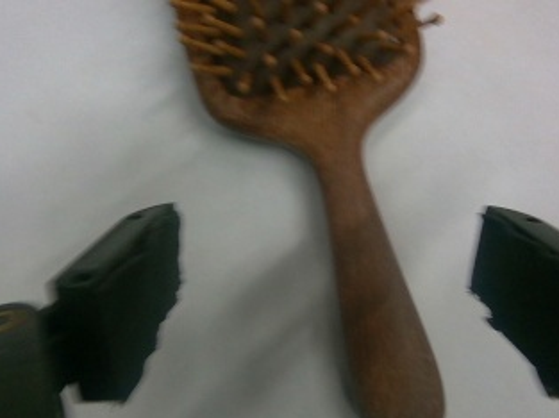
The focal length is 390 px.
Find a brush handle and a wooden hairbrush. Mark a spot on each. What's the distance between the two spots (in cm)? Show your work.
Brush handle: at (390, 354), depth ≈ 12.4 cm
Wooden hairbrush: at (306, 65), depth ≈ 12.9 cm
Offset in the image plane ≈ 9.9 cm
Depth offset = 12.9 − 12.4 = 0.5 cm
Straight-line distance = √(offset in the image plane² + depth offset²) = √(9.9² + 0.5²) = 9.9 cm
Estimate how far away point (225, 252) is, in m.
0.14
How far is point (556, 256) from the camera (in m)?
0.07
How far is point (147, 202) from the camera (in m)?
0.14
